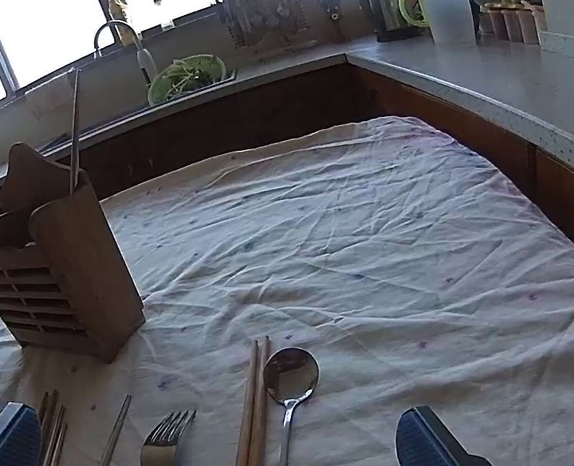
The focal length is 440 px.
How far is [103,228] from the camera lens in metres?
0.335

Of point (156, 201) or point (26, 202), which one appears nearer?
point (26, 202)

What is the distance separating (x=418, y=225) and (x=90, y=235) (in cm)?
28.1

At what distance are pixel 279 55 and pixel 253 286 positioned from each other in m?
1.396

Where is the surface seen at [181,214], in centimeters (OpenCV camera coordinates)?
(-13.7, -2.5, 56.9)

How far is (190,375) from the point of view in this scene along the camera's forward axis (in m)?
0.294

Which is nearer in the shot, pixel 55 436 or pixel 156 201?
pixel 55 436

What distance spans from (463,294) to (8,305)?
38.6 centimetres

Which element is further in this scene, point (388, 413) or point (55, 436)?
point (55, 436)

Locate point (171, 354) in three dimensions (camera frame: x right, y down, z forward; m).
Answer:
(-0.087, 0.093, 0.321)

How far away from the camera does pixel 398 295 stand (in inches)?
12.34

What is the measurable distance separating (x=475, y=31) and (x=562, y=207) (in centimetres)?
71.5

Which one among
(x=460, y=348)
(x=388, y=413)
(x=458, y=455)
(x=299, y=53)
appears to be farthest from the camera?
(x=299, y=53)

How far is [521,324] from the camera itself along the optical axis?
0.252 meters

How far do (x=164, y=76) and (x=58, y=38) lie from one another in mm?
767

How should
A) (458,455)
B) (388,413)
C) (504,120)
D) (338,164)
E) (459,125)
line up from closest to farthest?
1. (458,455)
2. (388,413)
3. (504,120)
4. (338,164)
5. (459,125)

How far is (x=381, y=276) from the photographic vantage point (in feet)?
1.114

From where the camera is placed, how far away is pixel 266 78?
1.280 m

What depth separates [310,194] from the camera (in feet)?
1.677

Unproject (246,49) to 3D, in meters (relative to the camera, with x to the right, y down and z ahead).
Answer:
(-0.134, -0.715, 1.611)

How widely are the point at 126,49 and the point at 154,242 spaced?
148.4 cm

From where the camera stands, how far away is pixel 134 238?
0.541 metres

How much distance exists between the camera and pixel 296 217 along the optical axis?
18.33 inches
